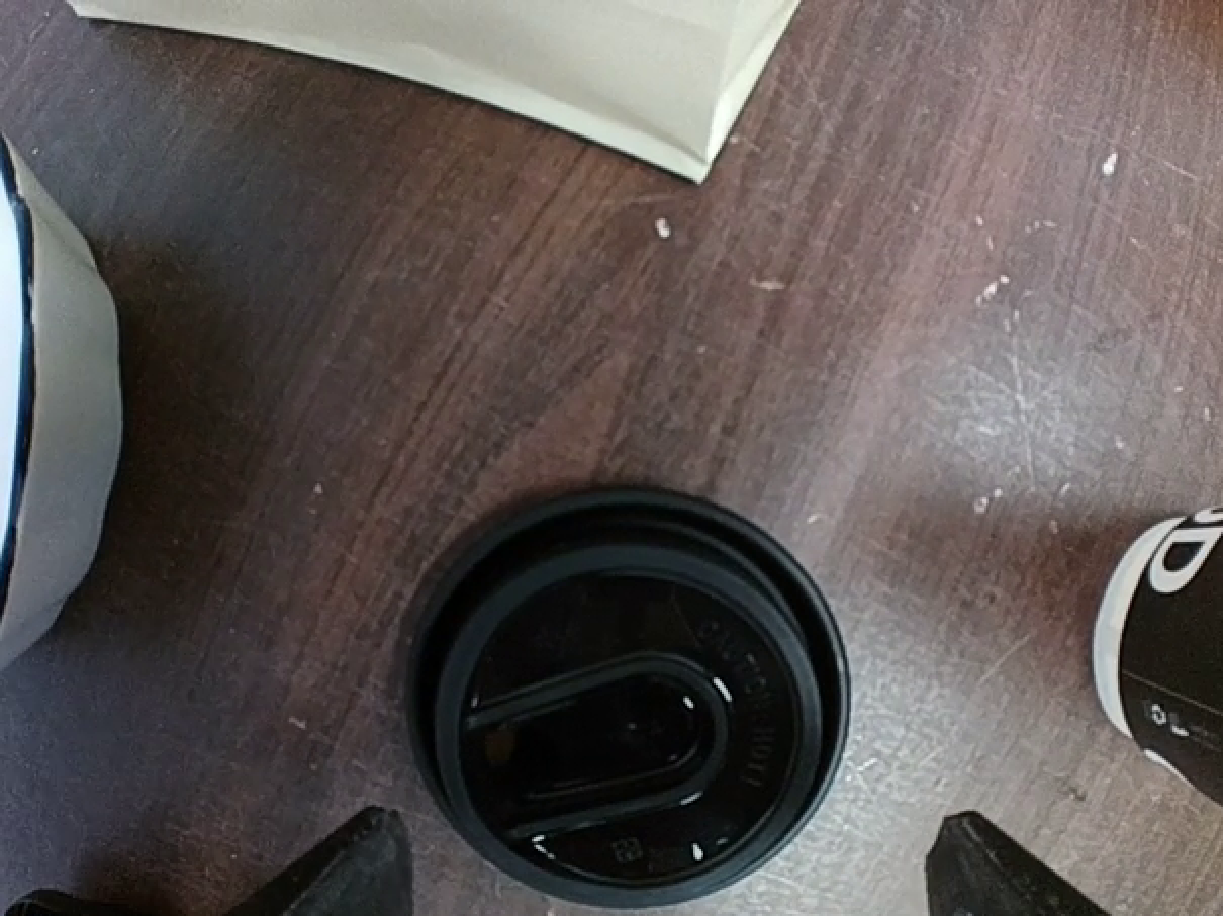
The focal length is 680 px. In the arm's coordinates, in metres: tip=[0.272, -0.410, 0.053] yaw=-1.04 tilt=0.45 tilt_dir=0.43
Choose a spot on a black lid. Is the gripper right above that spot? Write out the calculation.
Black lid: at (631, 692)
Where the gripper would land: (666, 798)
Error right in the image ≈ -0.005 m
Error up in the image ≈ 0.021 m
Image right, in the arm's axes = (cos(yaw), sin(yaw)) = (cos(-1.04), sin(-1.04)) = (0.506, -0.862)
Image up, in the arm's axes = (-sin(yaw), cos(yaw)) = (0.862, 0.506)
Move = error right · image right + error up · image up = -0.005 · (0.506, -0.862) + 0.021 · (0.862, 0.506) = (0.016, 0.015) m
New position = tip + move = (0.272, -0.410) + (0.016, 0.015) = (0.288, -0.395) m
Distance to move = √(0.016² + 0.015²) = 0.022 m
Lined up (within 0.02 m)? 0.022 ≥ 0.02, so no
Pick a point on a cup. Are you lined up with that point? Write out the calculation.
Cup: at (1193, 646)
Where the gripper would land: (666, 798)
Error right in the image ≈ 0.103 m
Error up in the image ≈ 0.027 m
Image right, in the arm's axes = (cos(yaw), sin(yaw)) = (cos(-1.04), sin(-1.04)) = (0.506, -0.862)
Image up, in the arm's axes = (-sin(yaw), cos(yaw)) = (0.862, 0.506)
Move = error right · image right + error up · image up = 0.103 · (0.506, -0.862) + 0.027 · (0.862, 0.506) = (0.075, -0.075) m
New position = tip + move = (0.272, -0.410) + (0.075, -0.075) = (0.347, -0.485) m
Distance to move = √(0.075² + (-0.075)²) = 0.106 m
Lined up (within 0.02 m)? 0.106 ≥ 0.02, so no
